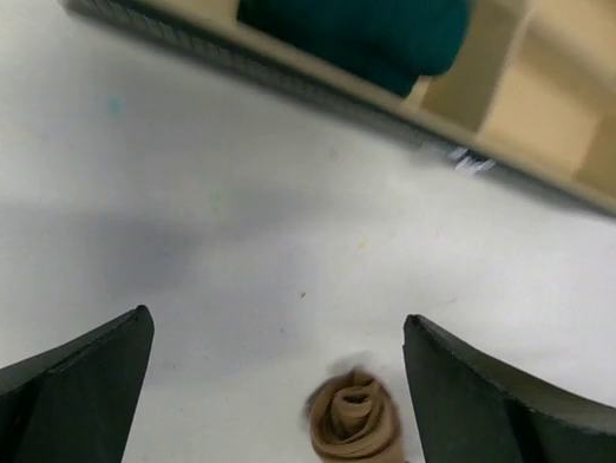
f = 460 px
fingertip-nearest of the tan-brown ribbed fabric sock, the box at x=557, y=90 ... tan-brown ribbed fabric sock
